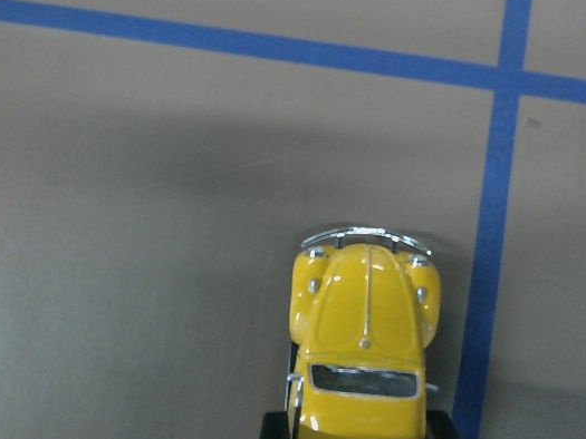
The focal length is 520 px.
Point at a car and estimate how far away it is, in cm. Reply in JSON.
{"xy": [363, 320], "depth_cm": 14.9}
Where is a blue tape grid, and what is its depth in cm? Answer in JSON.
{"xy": [507, 78], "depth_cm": 20.4}
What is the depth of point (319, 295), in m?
0.16
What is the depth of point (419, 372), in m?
0.14
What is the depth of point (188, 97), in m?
0.20
